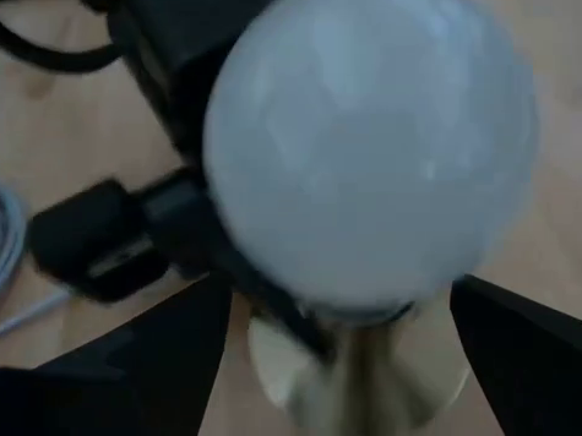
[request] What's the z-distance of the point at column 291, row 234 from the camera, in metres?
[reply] Approximately 0.076 metres.
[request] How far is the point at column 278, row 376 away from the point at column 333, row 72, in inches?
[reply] Best guess: 6.1 inches.
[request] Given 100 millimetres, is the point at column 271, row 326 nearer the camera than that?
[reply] No.
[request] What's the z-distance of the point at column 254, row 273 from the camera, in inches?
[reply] Estimated at 6.5 inches.
